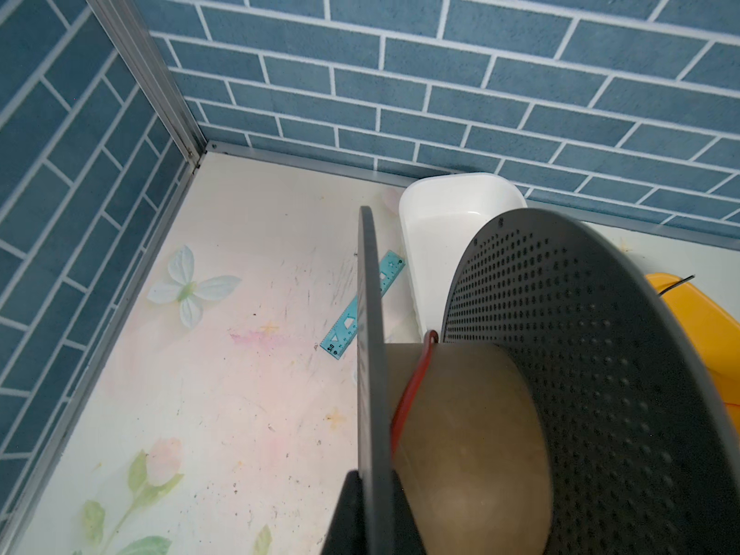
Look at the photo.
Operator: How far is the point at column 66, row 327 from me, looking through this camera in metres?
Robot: 0.384
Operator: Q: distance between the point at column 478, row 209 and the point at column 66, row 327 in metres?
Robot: 0.563
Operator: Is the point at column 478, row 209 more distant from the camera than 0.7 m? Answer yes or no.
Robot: no
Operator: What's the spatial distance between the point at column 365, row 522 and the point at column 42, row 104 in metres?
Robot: 0.486
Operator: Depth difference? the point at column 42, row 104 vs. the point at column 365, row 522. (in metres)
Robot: 0.274
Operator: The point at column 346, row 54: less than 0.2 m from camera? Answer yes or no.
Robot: no
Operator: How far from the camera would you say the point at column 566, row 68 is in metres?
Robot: 0.355
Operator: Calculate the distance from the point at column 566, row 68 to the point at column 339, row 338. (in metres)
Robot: 0.381
